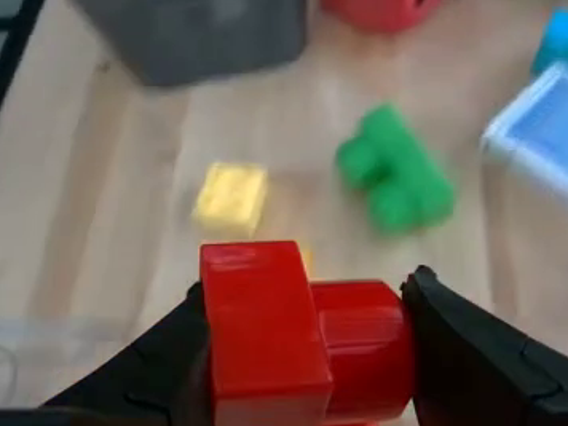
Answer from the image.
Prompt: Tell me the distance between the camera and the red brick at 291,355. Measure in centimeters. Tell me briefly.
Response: The camera is 7.9 centimetres from the red brick at 291,355.

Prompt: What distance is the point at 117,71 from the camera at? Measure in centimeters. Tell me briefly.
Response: Estimated at 36.2 centimetres.

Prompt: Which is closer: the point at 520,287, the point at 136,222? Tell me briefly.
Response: The point at 520,287 is the nearer one.

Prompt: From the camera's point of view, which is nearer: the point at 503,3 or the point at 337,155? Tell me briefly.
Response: The point at 337,155 sits closer.

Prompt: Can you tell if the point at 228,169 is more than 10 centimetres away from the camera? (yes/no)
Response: yes

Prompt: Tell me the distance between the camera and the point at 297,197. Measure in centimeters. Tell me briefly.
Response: Around 29.7 centimetres.

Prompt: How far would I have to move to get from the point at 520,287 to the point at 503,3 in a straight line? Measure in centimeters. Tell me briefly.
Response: roughly 19.4 centimetres

